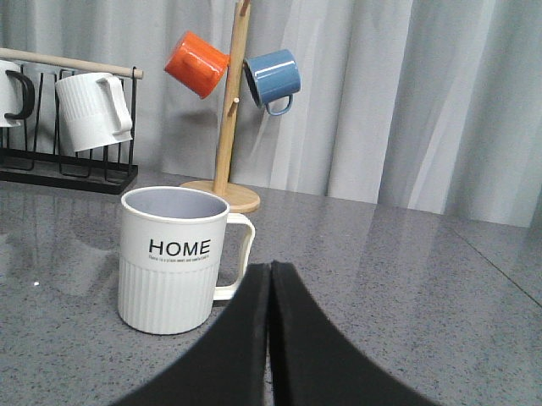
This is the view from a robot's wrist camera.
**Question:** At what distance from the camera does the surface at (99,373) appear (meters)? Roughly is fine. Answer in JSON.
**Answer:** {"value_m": 0.28}

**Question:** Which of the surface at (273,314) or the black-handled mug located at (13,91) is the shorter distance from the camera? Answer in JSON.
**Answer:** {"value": "surface at (273,314)"}

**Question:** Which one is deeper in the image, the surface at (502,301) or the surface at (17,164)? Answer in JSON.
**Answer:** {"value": "surface at (17,164)"}

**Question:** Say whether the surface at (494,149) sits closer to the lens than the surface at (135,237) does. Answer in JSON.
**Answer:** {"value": false}

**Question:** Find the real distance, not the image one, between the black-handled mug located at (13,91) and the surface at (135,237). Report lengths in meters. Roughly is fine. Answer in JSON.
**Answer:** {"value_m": 0.43}

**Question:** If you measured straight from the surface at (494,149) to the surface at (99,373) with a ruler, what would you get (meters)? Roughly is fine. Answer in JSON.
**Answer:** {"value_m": 0.74}

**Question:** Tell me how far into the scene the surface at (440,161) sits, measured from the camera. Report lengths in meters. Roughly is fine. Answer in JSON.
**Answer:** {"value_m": 0.76}

